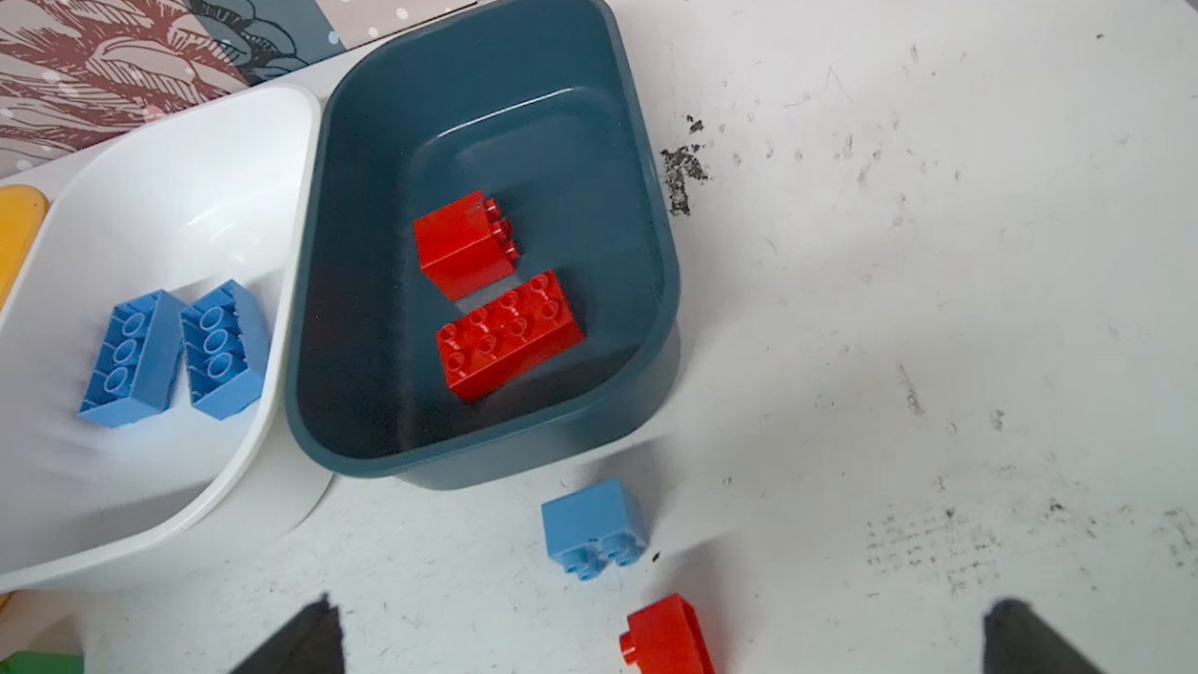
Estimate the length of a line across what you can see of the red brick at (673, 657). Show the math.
Physical span ≈ 2.3 cm
Endpoints: (637, 670), (706, 647)
Span in pixels = √((706 − 637)² + (670 − 647)²) = 73 px
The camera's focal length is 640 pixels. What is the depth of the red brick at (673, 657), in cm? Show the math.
Distance from the camera = focal length × physical span / span in pixels = 640 × 2.3 / 73 = 20.2 cm
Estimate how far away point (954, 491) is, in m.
0.24
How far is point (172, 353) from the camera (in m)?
0.35
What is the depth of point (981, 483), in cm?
24.4
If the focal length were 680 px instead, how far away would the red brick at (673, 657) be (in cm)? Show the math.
Distance from the camera = focal length × physical span / span in pixels = 680 × 2.3 / 73 = 21.4 cm
